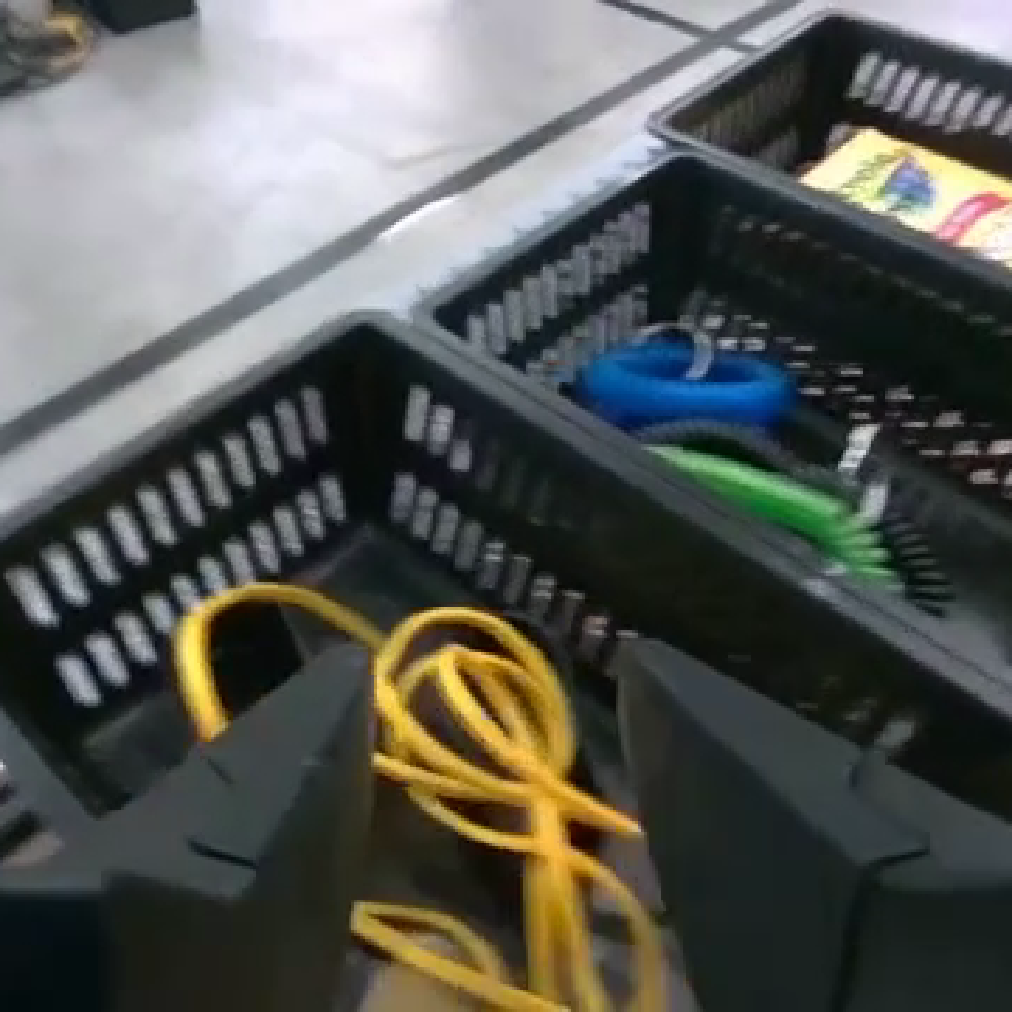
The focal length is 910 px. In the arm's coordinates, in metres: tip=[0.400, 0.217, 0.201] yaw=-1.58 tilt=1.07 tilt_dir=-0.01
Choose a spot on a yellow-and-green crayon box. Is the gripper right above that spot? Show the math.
Yellow-and-green crayon box: at (990, 209)
Going straight down, the gripper lands at: (473, 910)
Offset right in the image ≈ 0.158 m
Offset up in the image ≈ 0.185 m
Image right, in the arm's axes = (cos(yaw), sin(yaw)) = (cos(-1.58), sin(-1.58)) = (-0.009, -1.000)
Image up, in the arm's axes = (-sin(yaw), cos(yaw)) = (1.000, -0.009)
Move = offset right · image right + offset up · image up = 0.158 · (-0.009, -1.000) + 0.185 · (1.000, -0.009) = (0.184, -0.160) m
Target = tip + move = (0.400, 0.217) + (0.184, -0.160) = (0.584, 0.057) m
Distance to move = √(0.184² + (-0.160)²) = 0.244 m
Lined up (within 0.02 m)? 0.244 ≥ 0.02, so no
